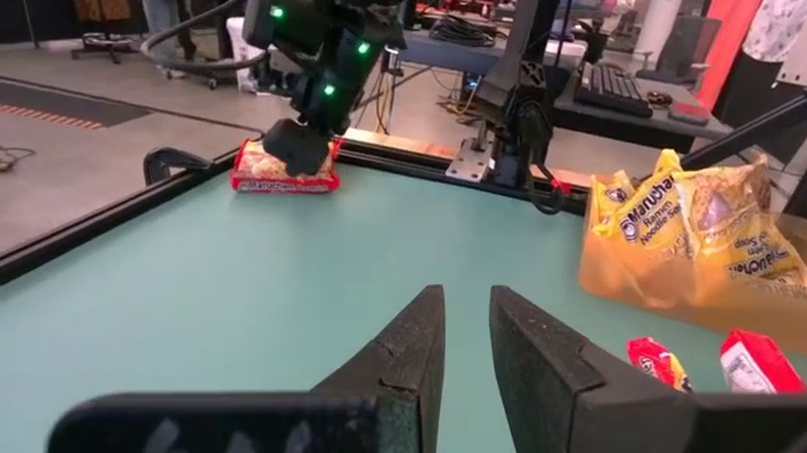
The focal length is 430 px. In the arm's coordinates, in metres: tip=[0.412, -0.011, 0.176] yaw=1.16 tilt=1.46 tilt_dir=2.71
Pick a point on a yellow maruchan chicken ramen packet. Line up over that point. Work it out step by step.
Yellow maruchan chicken ramen packet: pixel (613, 190)
Going straight down, the gripper lands: below the image
Gap right in the image ≈ 0.202 m
Gap up in the image ≈ 0.344 m
Image right, in the arm's axes = (cos(yaw), sin(yaw)) = (cos(1.16), sin(1.16)) = (0.399, 0.917)
Image up, in the arm's axes = (-sin(yaw), cos(yaw)) = (-0.917, 0.399)
Move = gap right × image right + gap up × image up = 0.202 × (0.399, 0.917) + 0.344 × (-0.917, 0.399) = (-0.235, 0.322) m
New position = tip + move = (0.412, -0.011) + (-0.235, 0.322) = (0.177, 0.311) m
Length of the move = √((-0.235)² + 0.322²) = 0.399 m
Lined up before moving (within 0.02 m)? 0.399 ≥ 0.02, so no
